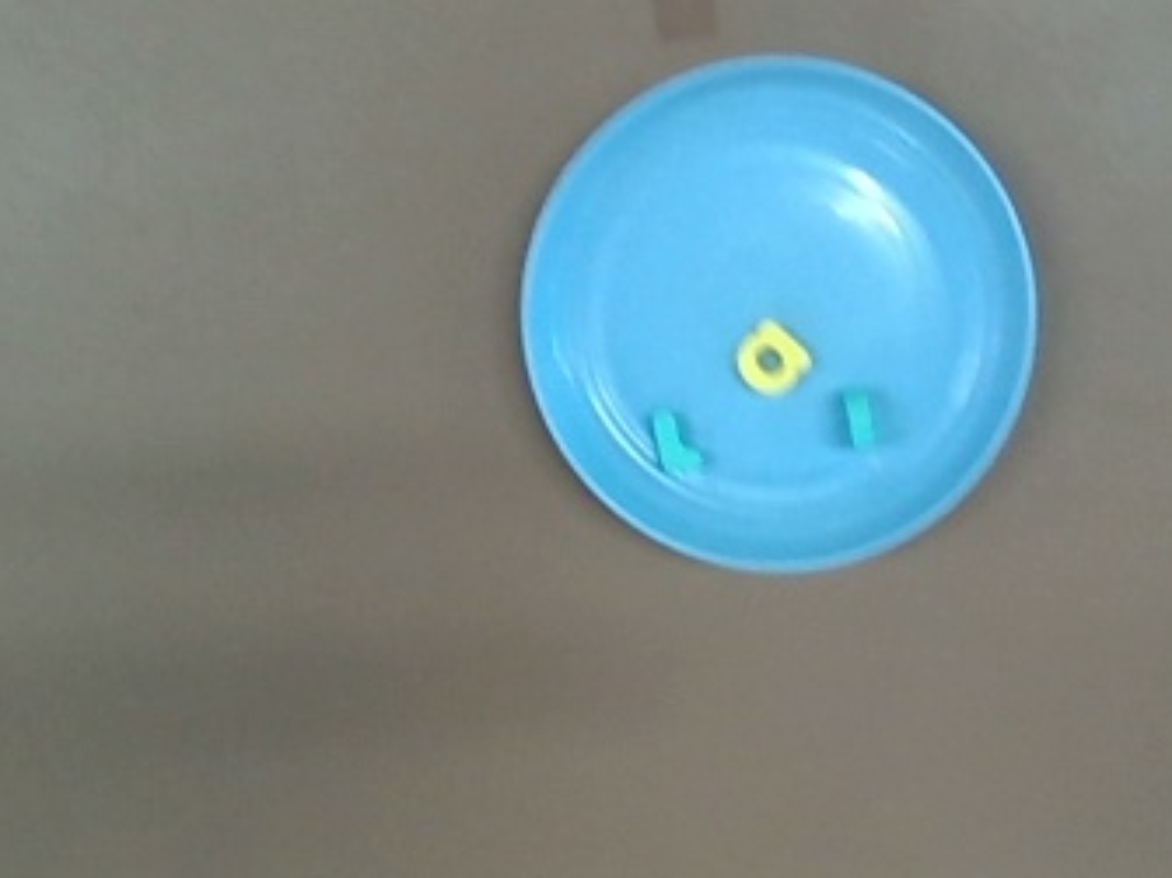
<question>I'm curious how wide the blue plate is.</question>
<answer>About 19.7 centimetres.</answer>
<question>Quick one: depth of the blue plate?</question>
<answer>About 53.5 centimetres.</answer>
